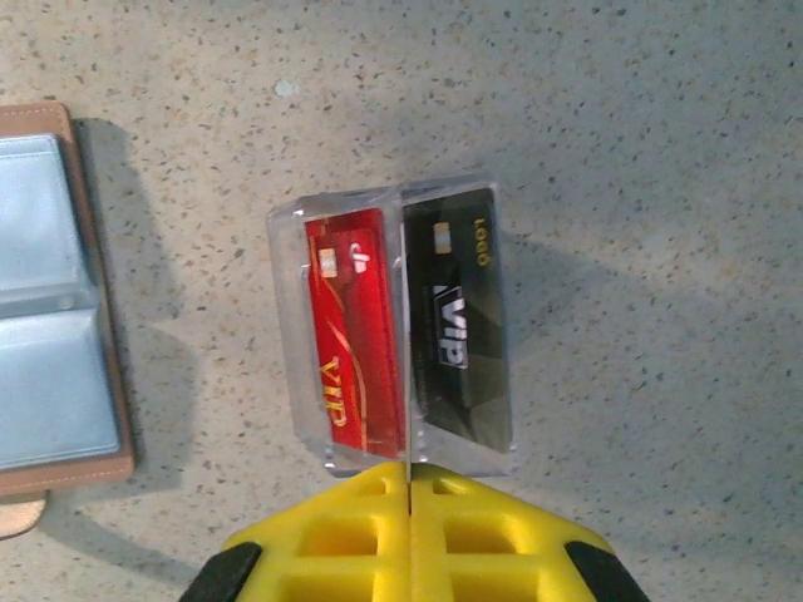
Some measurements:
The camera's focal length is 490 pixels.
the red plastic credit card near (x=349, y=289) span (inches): 3.6
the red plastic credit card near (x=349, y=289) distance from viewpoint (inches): 7.2
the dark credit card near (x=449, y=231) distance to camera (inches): 6.8
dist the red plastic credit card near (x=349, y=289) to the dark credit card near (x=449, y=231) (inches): 1.7
